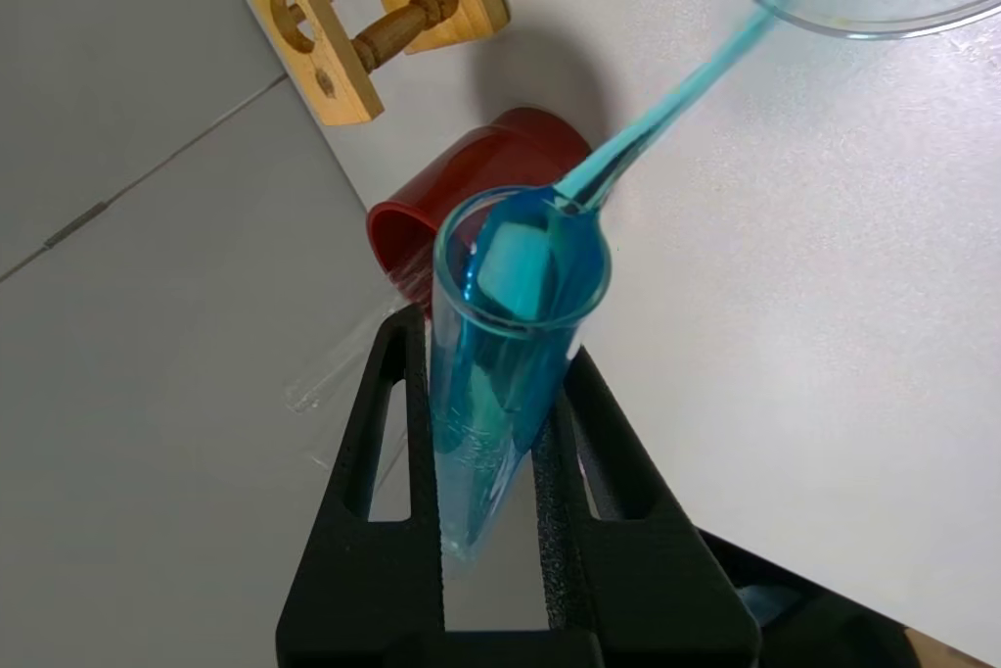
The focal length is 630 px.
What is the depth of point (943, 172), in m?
0.20
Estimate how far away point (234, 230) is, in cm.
44.6
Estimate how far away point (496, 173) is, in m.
0.27
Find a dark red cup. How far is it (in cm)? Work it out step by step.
Pixel: (519, 153)
Edges: (386, 273), (550, 114)
Apparent size = √((550 - 386)² + (273 - 114)²) = 228 px
Physical size ≈ 10.9 cm
Distance from the camera = focal length · physical size / apparent size = 630 · 10.9 / 228 = 30.1 cm
